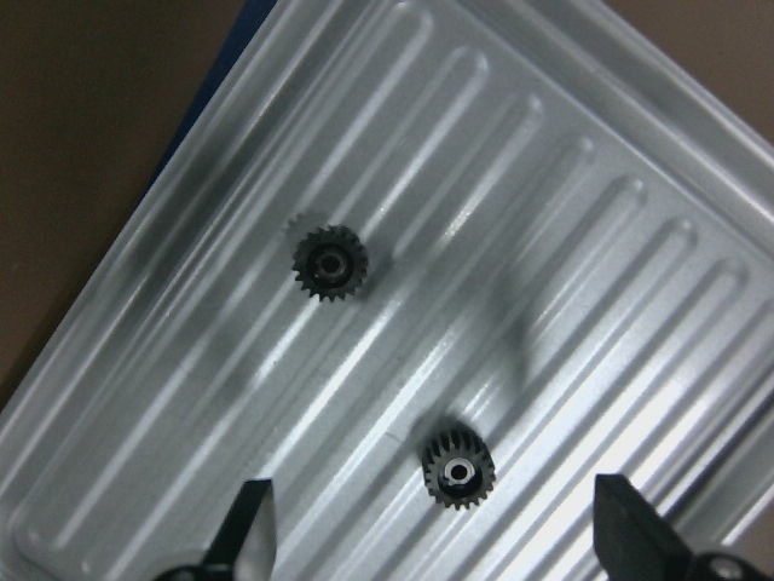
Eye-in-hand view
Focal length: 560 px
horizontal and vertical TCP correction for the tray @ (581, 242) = Right: 0.045m; up: 0.072m
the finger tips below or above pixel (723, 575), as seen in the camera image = Above
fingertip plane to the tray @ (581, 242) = 0.014m
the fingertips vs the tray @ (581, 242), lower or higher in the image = Lower
